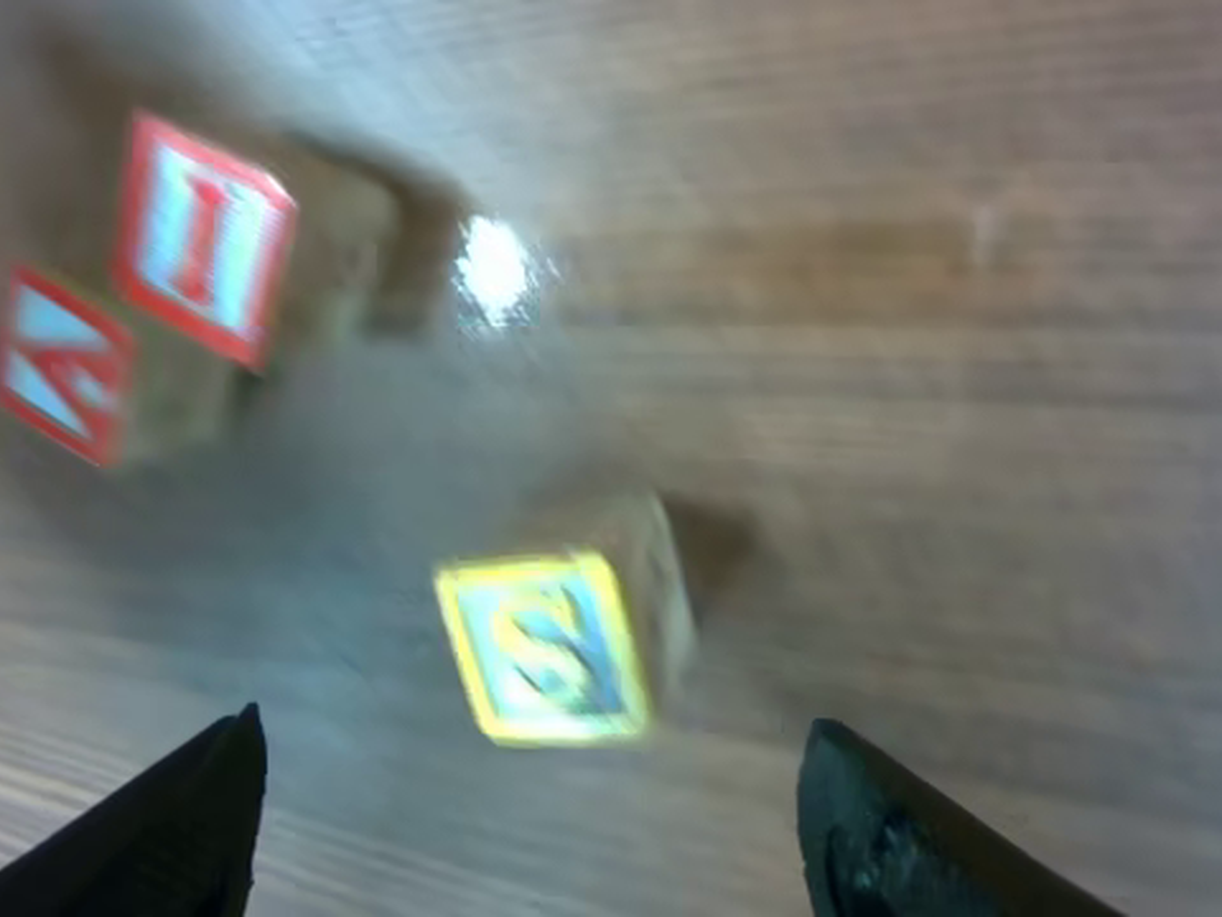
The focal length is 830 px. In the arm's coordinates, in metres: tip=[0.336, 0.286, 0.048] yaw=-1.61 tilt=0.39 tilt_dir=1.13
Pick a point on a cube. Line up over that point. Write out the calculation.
Cube: pixel (108, 380)
Where the gripper would land: (596, 655)
Error right in the picture ≈ -0.090 m
Error up in the picture ≈ 0.032 m
Picture right, in the arm's axes = (cos(yaw), sin(yaw)) = (cos(-1.61), sin(-1.61)) = (-0.039, -0.999)
Picture up, in the arm's axes = (-sin(yaw), cos(yaw)) = (0.999, -0.039)
Move = error right · picture right + error up · picture up = -0.090 · (-0.039, -0.999) + 0.032 · (0.999, -0.039) = (0.035, 0.089) m
New position = tip + move = (0.336, 0.286) + (0.035, 0.089) = (0.371, 0.375) m
Distance to move = √(0.035² + 0.089²) = 0.096 m
Lined up before moving (within 0.02 m)? 0.096 ≥ 0.02, so no
